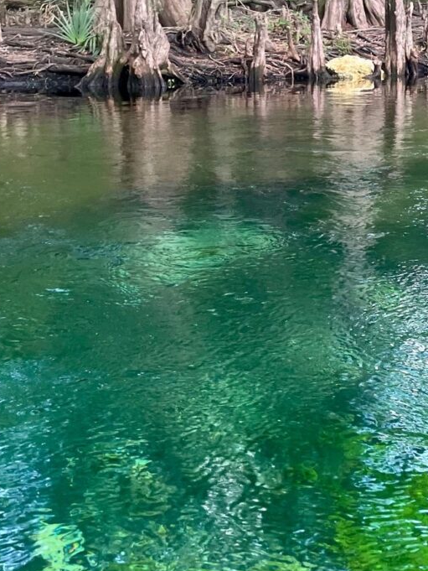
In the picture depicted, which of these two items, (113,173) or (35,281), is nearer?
(35,281)

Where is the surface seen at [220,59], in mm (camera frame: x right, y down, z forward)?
(95, -3246, 11449)

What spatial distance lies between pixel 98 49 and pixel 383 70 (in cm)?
437

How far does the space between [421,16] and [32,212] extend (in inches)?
512

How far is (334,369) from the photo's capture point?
2.46 metres

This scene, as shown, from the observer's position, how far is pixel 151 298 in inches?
123

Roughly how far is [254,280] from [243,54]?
28.9 feet

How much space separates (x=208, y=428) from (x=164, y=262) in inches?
59.0

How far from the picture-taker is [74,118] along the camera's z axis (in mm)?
8483

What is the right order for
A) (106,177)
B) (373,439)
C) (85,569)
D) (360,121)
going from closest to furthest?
(85,569) < (373,439) < (106,177) < (360,121)

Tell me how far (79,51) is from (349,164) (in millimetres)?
7134

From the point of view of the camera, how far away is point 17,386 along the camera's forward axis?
7.91 feet

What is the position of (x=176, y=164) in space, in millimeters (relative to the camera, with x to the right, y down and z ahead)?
(-261, -841, 5631)

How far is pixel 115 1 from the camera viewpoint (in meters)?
10.3

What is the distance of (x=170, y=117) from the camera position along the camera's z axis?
823 cm

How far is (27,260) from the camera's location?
11.8 feet

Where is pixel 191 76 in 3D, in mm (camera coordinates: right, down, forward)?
(-321, -2940, 11278)

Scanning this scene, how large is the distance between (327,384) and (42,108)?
791cm

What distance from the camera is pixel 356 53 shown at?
1272 cm

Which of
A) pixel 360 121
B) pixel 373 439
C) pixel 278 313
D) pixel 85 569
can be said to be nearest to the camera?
pixel 85 569

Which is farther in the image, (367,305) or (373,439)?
(367,305)

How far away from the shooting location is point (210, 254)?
12.0 feet

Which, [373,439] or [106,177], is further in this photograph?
[106,177]
